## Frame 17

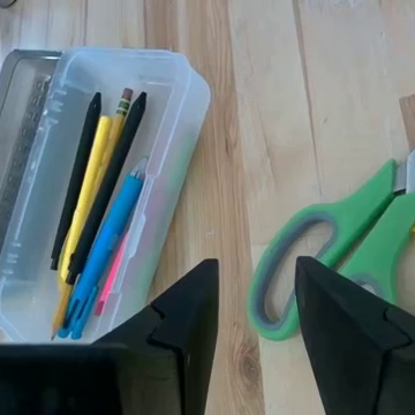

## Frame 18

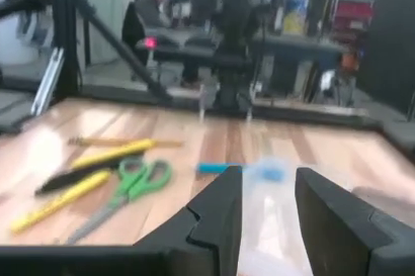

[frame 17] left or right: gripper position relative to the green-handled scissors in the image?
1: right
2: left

2: left

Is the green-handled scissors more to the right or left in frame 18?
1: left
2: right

1: left

